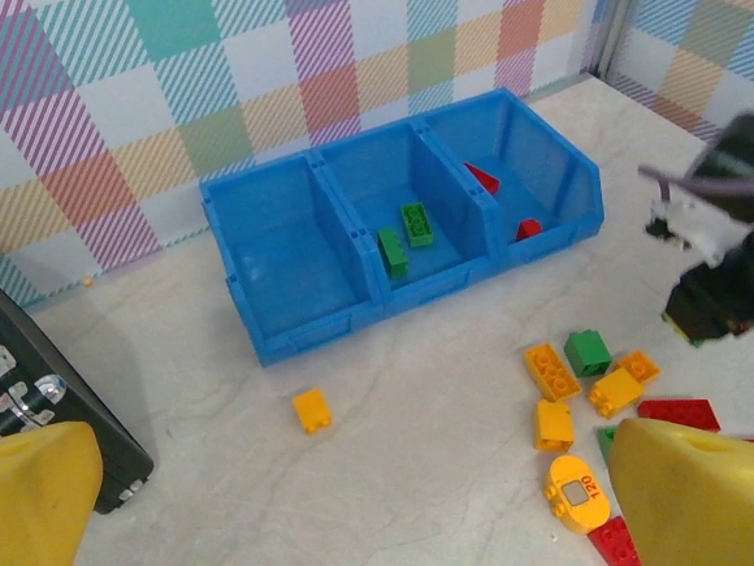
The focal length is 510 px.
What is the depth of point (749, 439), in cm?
50.7
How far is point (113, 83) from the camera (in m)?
0.58
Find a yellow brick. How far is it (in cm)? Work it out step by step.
Location: (618, 389)
Edges: (594, 405), (633, 379)
Span in the image = √((633 − 594)² + (405 − 379)²) = 47 px
Physical span ≈ 4.8 cm
Depth = focal length × physical span ÷ span in the image = 510 × 4.8 ÷ 47 = 52.1 cm
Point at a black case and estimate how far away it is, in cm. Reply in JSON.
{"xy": [8, 380], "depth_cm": 37.3}
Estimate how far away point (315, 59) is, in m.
0.69
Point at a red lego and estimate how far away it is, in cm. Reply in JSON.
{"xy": [692, 413], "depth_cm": 50.7}
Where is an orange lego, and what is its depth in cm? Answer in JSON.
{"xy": [551, 374], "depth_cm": 55.5}
